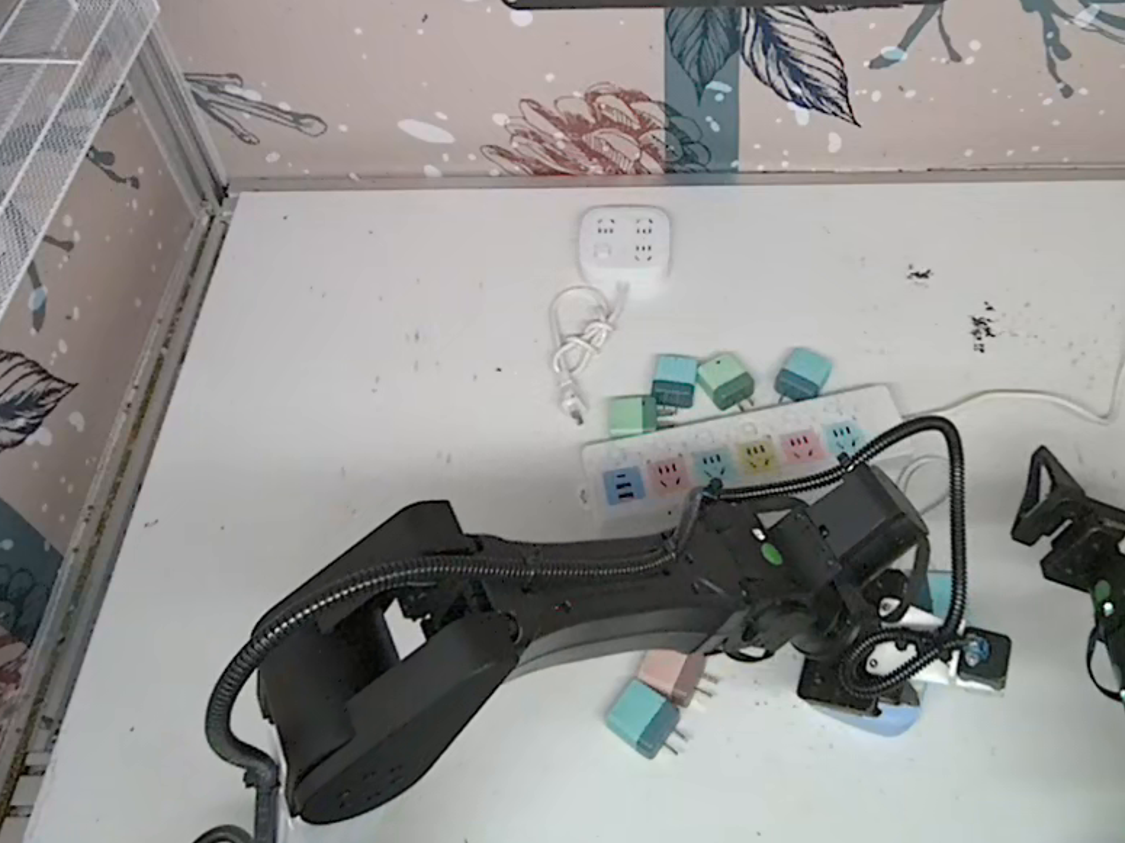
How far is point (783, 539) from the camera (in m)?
0.68
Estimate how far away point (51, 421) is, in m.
0.98
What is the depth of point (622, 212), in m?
1.16
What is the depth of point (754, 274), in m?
1.15
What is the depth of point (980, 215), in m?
1.21
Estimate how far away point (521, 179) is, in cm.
127.5
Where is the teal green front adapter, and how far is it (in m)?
(652, 723), 0.822 m
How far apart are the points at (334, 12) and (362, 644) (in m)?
0.78
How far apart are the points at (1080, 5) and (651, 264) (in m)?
0.53
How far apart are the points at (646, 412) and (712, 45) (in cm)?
41.3
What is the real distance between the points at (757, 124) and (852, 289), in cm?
23.2
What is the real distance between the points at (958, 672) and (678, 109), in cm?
71.0
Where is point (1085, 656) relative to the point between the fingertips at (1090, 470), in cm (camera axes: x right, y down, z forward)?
-3.3, 12.4, -6.9
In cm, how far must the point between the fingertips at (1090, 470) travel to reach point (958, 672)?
23.7
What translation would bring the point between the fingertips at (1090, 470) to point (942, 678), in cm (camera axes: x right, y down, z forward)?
-15.7, 11.2, -14.1
